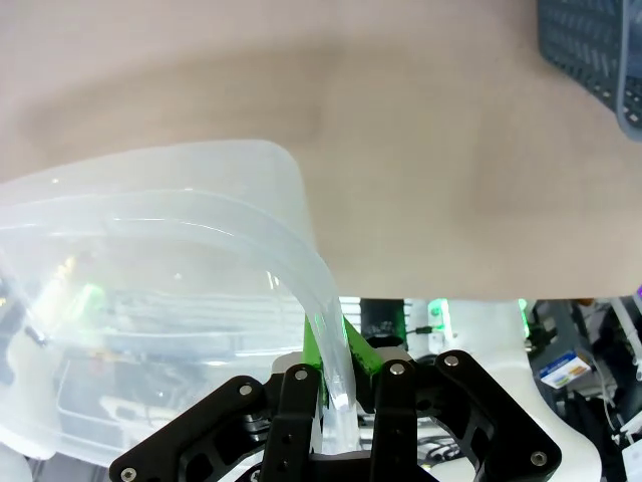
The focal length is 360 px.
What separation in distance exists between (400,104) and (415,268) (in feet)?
0.589

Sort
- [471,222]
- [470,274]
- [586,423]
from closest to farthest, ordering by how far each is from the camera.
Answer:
[471,222] < [470,274] < [586,423]

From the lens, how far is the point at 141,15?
22.7cm

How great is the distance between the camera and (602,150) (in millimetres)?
268

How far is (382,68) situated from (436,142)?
0.078 metres

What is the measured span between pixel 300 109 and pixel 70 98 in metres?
0.229

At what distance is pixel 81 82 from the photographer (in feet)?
0.861

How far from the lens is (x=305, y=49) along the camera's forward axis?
9.73 inches

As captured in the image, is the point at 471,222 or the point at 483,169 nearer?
the point at 483,169

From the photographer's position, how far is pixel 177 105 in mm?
281

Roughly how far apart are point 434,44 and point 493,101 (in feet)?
0.225

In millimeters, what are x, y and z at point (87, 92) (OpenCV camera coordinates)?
(-219, -146, 269)

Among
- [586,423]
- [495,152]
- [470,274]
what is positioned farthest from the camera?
[586,423]

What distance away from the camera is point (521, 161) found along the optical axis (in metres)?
0.289

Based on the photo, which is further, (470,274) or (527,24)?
(470,274)

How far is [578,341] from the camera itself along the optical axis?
4.125ft

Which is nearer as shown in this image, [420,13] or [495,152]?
[420,13]

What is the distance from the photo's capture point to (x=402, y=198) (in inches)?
12.85

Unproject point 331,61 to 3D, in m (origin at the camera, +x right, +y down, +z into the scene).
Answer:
(0.007, -0.142, 0.252)

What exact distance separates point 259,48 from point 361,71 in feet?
0.265

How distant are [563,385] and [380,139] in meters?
1.640

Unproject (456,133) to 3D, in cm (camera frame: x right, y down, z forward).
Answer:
(11.3, -9.7, 28.1)

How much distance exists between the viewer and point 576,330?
4.263ft
